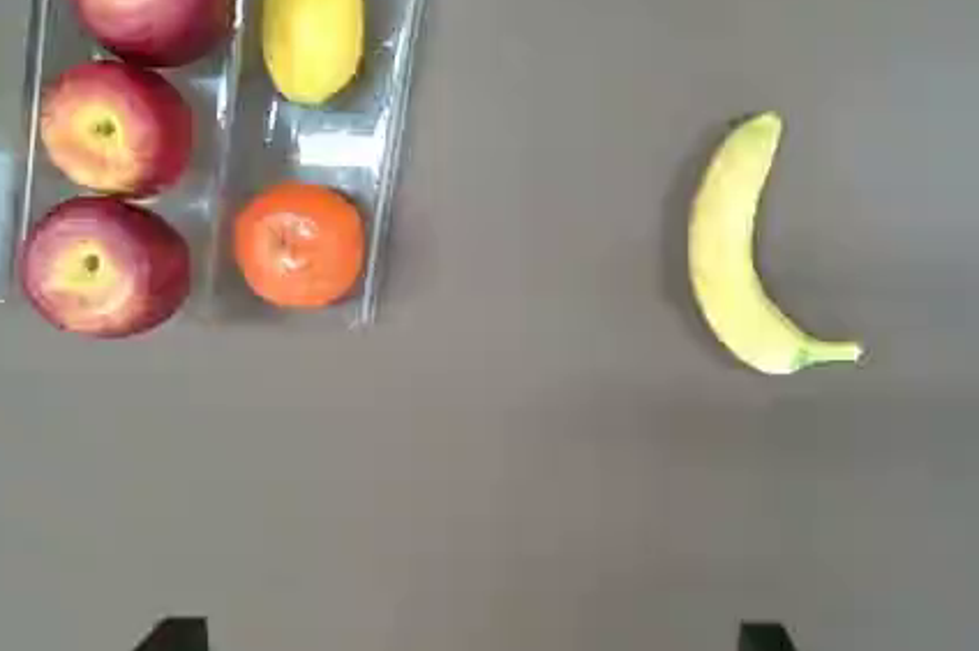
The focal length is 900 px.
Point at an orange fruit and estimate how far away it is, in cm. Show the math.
Pixel: (299, 234)
Edge pixels: (234, 243), (363, 243)
Size in the image = 363 - 234 = 129 px
Real size ≈ 7.3 cm
Depth = focal length * real size / size in the image = 900 * 7.3 / 129 = 50.9 cm
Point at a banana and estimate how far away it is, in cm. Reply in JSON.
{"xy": [756, 331], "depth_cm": 56.5}
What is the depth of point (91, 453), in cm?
60.6
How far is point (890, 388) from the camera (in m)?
0.598
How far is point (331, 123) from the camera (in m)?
0.563
